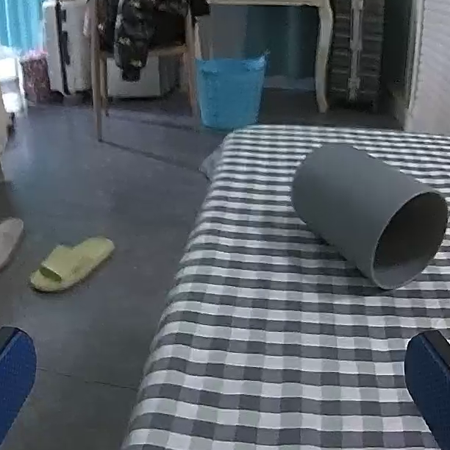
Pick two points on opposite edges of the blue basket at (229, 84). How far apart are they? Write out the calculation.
True span ≈ 29.1 cm
Edge pixels: (199, 95), (262, 91)
Span in the image = √((262 - 199)² + (95 - 91)²) = 63 px
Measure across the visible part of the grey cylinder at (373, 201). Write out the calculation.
True span ≈ 6.4 cm
Edge pixels: (337, 248), (398, 170)
Span in the image = √((398 - 337)² + (248 - 170)²) = 99 px
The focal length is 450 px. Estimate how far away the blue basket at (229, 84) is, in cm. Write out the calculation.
Depth = focal length · true span / span in the image = 450 · 29.1 / 63 = 207.9 cm
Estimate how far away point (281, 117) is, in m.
2.246
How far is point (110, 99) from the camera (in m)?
2.640
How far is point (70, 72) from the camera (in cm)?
260.2
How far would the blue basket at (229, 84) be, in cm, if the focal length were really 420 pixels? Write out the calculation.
Depth = focal length · true span / span in the image = 420 · 29.1 / 63 = 194.0 cm
